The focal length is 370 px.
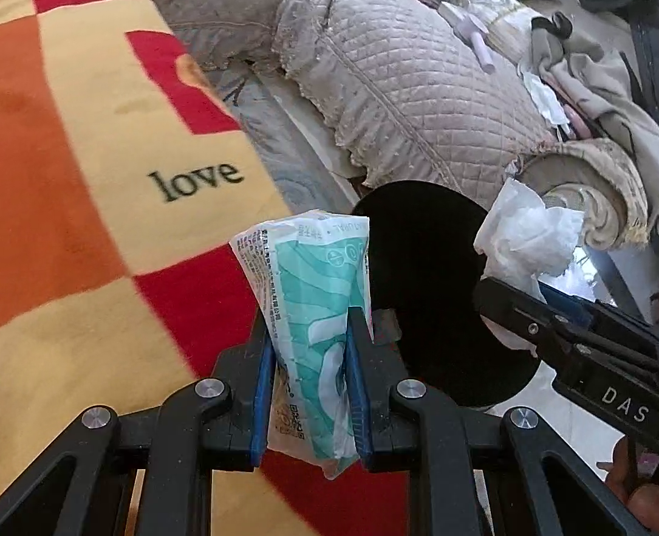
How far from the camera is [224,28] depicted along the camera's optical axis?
2.923 ft

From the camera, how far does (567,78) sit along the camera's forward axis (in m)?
0.770

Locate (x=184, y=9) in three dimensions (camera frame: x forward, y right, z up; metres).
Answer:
(0.765, -0.381, 0.679)

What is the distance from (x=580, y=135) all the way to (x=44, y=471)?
102.9 centimetres

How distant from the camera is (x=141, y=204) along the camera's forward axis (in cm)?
18.9

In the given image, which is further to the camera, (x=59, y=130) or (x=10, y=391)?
(x=59, y=130)

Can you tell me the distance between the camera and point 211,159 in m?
0.224

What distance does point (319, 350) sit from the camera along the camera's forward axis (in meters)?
0.102

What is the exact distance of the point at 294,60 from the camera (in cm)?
97.5

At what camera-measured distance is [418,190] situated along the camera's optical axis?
321 millimetres

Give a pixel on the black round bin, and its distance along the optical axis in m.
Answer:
(426,288), 0.416 m

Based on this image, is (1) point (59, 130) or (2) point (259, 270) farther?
(1) point (59, 130)

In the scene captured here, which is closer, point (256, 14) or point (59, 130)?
point (59, 130)

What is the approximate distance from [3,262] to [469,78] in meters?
0.817

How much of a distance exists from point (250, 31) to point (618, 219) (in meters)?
1.068

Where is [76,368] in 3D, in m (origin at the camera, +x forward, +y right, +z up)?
(0.136, -0.112, -0.049)

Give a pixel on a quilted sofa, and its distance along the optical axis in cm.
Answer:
(405, 75), 73.2 cm

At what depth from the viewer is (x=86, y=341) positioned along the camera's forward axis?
0.472ft

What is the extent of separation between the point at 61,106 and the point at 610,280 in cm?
190.2
